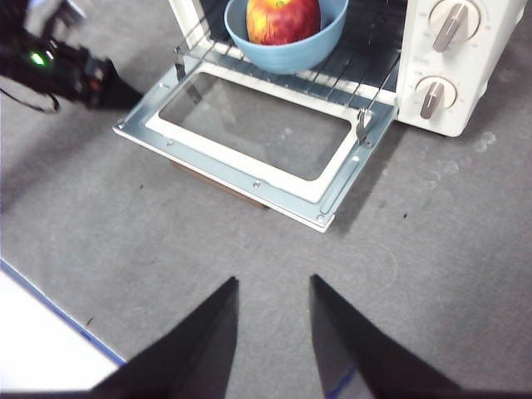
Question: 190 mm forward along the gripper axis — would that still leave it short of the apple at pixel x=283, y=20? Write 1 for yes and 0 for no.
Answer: 1

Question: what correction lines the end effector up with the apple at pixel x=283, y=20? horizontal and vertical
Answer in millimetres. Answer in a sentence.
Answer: Shift it 9 mm to the right and 100 mm up.

